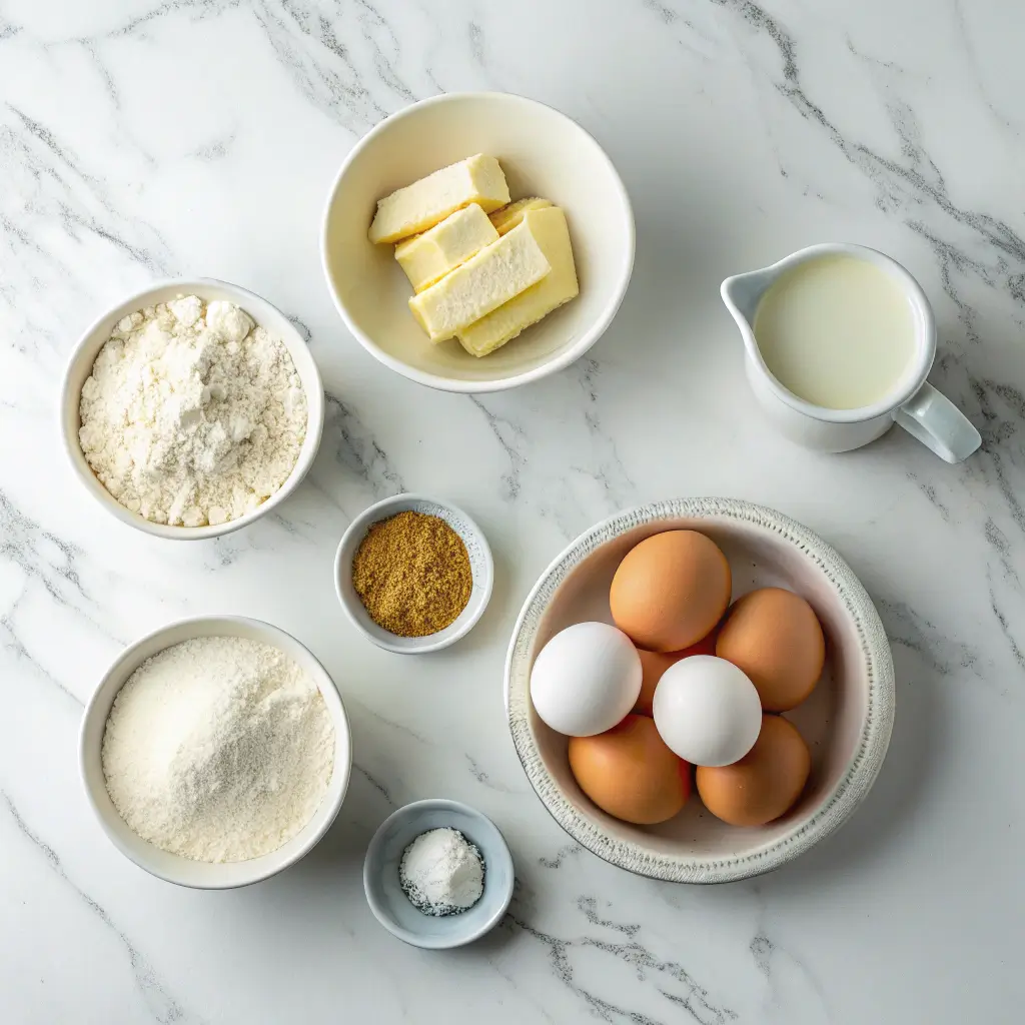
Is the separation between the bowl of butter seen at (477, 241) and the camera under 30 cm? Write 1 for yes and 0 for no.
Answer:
0
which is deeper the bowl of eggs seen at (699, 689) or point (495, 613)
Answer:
Point (495, 613).
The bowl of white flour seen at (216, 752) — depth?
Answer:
About 61.2 cm from the camera.
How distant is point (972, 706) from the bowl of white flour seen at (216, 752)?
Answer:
approx 31.9 cm
